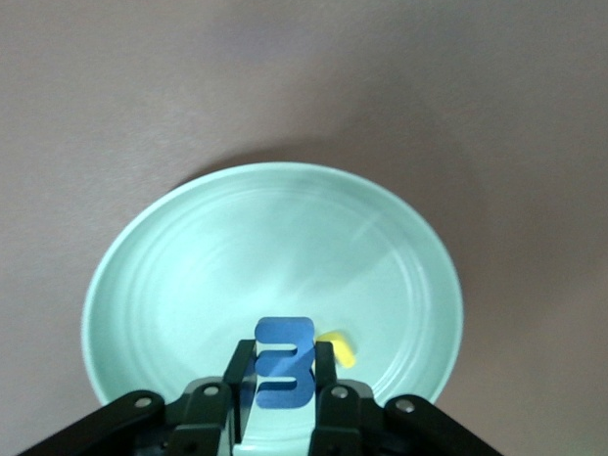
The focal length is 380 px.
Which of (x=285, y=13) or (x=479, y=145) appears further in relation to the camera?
(x=479, y=145)

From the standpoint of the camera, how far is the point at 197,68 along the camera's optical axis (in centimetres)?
17.9

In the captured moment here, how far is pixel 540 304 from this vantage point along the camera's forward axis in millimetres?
241

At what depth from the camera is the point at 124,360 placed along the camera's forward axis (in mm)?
211

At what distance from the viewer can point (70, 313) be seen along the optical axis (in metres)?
0.213

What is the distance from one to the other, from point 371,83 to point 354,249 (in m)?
0.086

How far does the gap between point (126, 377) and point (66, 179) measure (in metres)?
0.112

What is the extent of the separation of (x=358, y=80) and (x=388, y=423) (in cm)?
15.2

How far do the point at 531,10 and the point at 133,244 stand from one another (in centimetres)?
22.6

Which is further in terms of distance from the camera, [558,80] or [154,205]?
[558,80]

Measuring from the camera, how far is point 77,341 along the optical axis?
21.9 cm

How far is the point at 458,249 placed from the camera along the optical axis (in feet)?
0.729

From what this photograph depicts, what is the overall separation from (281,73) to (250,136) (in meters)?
0.034

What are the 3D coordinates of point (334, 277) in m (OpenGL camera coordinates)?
(0.017, -0.028, -0.215)

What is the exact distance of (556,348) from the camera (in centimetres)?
25.4

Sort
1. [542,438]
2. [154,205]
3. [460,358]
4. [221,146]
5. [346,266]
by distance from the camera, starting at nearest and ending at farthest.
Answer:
[154,205]
[221,146]
[346,266]
[460,358]
[542,438]

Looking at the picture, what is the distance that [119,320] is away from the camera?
8.02 inches

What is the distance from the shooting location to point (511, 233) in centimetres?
22.2

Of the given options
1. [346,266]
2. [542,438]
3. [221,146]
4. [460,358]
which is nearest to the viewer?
[221,146]

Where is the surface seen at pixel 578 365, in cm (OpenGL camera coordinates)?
(19.2, -9.6, -26.0)

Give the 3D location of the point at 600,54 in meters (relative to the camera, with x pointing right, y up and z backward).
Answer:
(0.154, 0.090, -0.194)

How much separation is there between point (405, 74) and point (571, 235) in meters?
0.143

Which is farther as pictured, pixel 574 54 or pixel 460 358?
pixel 460 358
